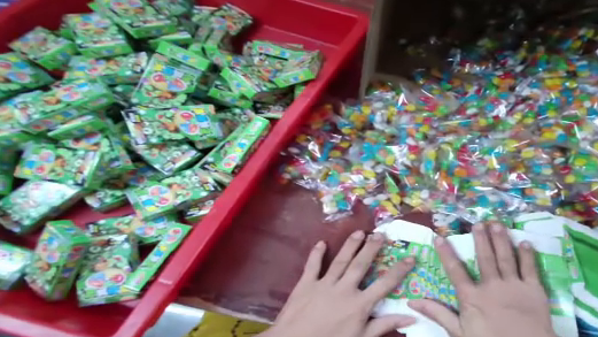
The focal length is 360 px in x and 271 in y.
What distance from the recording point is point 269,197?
1.299 feet

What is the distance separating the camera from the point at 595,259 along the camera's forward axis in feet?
0.951

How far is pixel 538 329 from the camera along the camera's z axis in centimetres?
24.7

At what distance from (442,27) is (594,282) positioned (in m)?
0.464

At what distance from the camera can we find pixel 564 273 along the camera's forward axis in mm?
291

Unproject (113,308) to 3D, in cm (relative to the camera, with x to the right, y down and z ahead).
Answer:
(-15.0, 15.8, 34.1)

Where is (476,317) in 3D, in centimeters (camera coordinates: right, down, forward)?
(15.1, 17.1, 27.4)

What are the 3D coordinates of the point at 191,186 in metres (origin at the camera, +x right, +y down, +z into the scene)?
(-0.094, 0.023, 0.369)

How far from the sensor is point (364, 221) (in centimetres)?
37.9

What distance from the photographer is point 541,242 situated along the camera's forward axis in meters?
0.318

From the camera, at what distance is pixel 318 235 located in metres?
0.375

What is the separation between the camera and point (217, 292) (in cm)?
35.2

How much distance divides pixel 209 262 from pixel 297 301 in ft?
0.319

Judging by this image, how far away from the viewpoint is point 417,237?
1.190 ft
